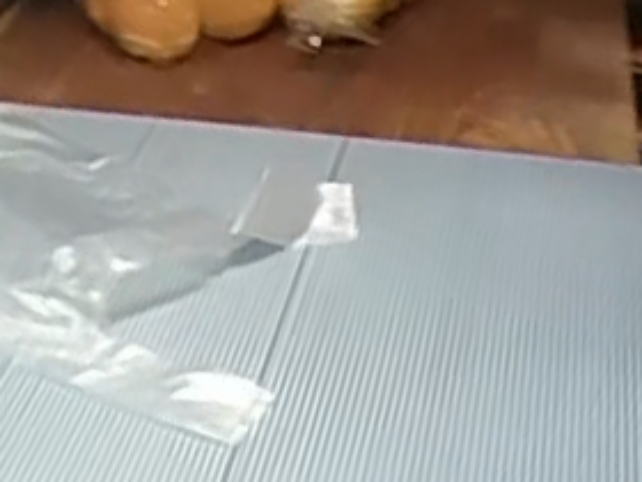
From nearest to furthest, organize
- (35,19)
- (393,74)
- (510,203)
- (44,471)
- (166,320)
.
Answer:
(44,471) < (166,320) < (510,203) < (393,74) < (35,19)

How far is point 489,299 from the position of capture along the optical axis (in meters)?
0.886

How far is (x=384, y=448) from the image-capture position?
0.792 m

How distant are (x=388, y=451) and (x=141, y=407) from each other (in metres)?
0.148

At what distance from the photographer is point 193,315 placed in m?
0.867

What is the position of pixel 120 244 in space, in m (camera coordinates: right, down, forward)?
(-0.134, 0.002, 0.892)

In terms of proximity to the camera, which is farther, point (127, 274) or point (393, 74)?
point (393, 74)

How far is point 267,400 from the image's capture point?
0.798 metres

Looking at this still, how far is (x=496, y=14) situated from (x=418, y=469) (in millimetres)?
650

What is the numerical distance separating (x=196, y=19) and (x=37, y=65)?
19.1 cm

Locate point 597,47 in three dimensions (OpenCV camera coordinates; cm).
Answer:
(26.1, -18.4, 128.1)

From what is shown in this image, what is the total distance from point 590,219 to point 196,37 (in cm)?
43.8

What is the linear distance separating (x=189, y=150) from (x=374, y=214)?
0.172 meters

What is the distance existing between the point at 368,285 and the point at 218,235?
10.5 cm

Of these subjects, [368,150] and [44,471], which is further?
[368,150]

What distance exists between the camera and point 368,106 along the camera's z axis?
118.3 cm

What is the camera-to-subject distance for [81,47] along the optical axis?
4.348ft

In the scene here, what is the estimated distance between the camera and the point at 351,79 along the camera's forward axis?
1187 millimetres

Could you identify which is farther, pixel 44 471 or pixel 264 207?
pixel 264 207

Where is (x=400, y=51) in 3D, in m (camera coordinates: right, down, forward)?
(0.072, -0.173, 1.228)

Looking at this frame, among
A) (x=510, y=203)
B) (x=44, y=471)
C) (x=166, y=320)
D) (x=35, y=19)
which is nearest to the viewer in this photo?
(x=44, y=471)

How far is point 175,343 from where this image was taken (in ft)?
2.763

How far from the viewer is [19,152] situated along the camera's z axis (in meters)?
1.066
